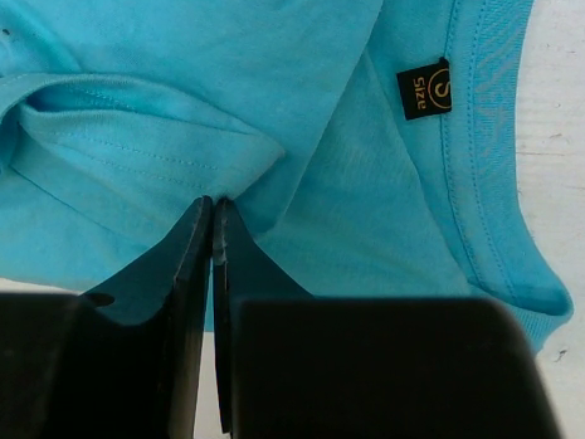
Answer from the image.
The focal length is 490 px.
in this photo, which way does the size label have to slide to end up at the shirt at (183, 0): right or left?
left
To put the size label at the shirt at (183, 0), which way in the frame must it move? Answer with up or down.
up
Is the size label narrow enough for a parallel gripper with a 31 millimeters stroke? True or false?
true
